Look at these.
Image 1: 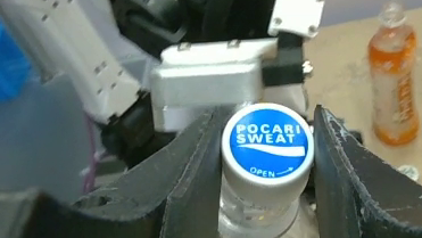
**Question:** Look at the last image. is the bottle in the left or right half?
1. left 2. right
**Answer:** 2.

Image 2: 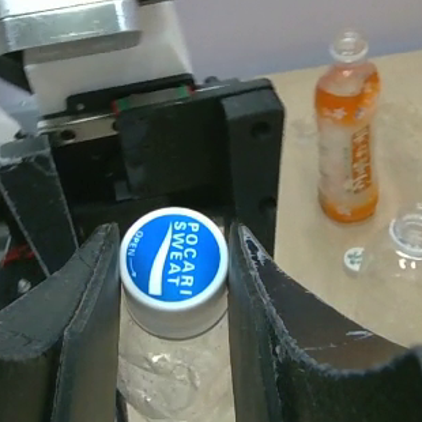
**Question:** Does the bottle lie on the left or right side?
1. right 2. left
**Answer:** 1.

